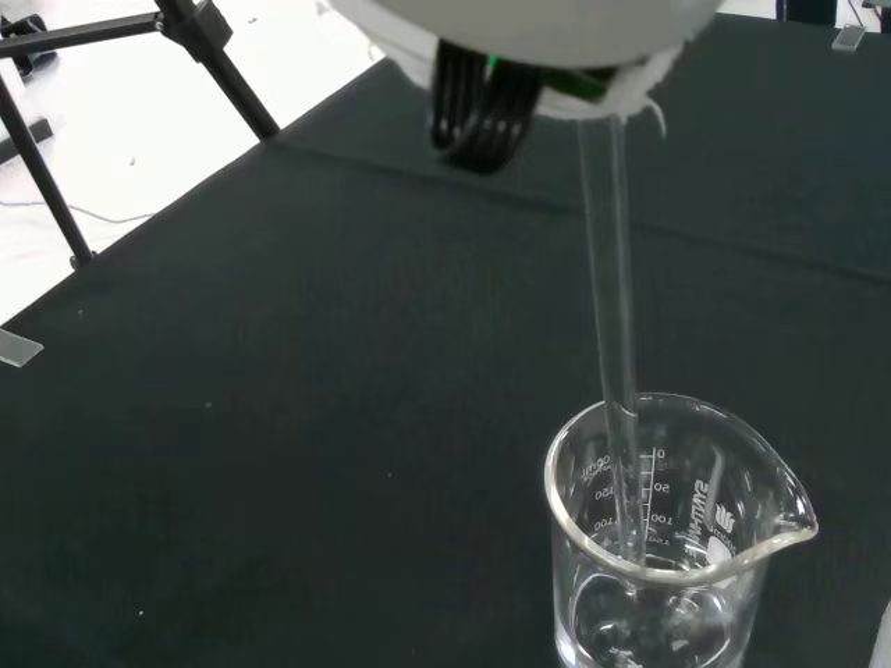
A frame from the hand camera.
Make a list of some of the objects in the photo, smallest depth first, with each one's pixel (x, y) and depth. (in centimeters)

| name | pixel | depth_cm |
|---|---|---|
| clear glass beaker | [719, 501] | 27.6 |
| black tripod | [201, 28] | 62.3 |

